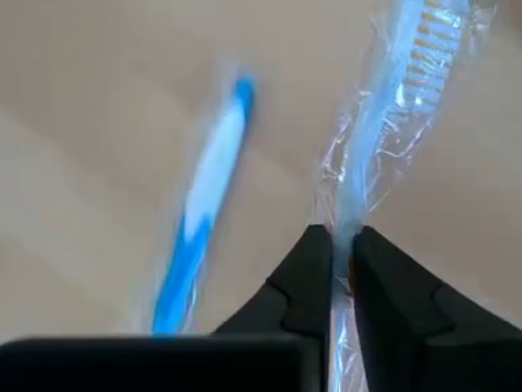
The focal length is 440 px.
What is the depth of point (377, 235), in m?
0.100
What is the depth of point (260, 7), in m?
0.186
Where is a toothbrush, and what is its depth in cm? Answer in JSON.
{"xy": [213, 172], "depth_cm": 18.4}
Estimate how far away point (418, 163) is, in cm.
17.7
